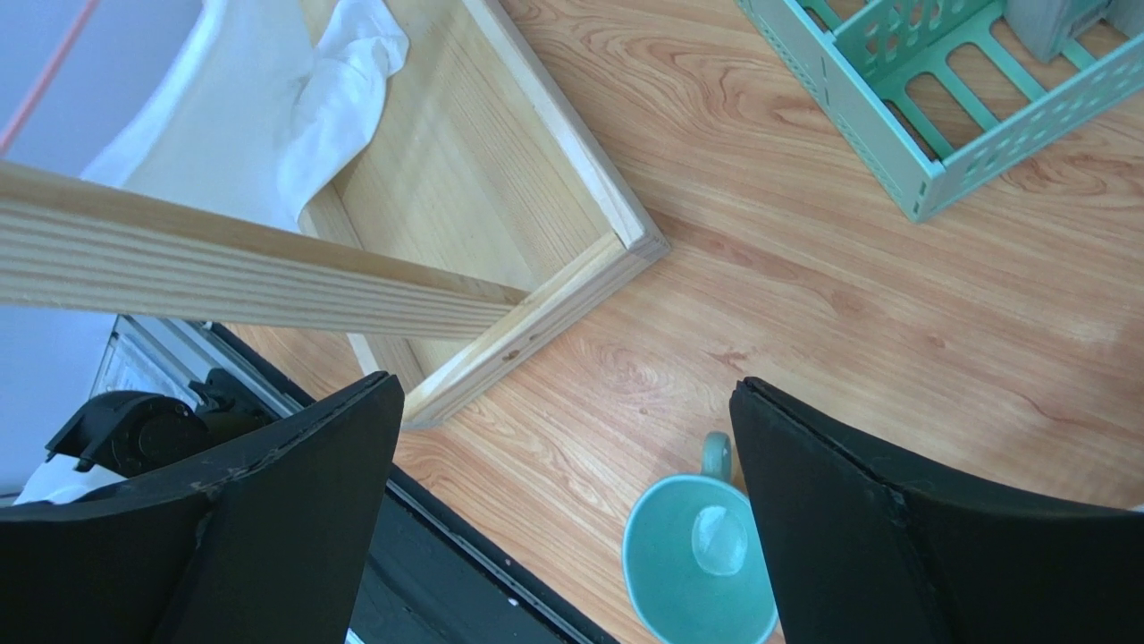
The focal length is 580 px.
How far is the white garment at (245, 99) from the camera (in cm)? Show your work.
True size ≈ 16.4 cm
Opposite edges: (180, 53), (341, 167)
Apparent size = √((341 − 180)² + (167 − 53)²) = 197 px
Depth = focal length × true size ÷ apparent size = 580 × 16.4 ÷ 197 = 48.3 cm
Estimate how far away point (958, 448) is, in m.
0.306
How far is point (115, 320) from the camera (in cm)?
70.1
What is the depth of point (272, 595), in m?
0.088
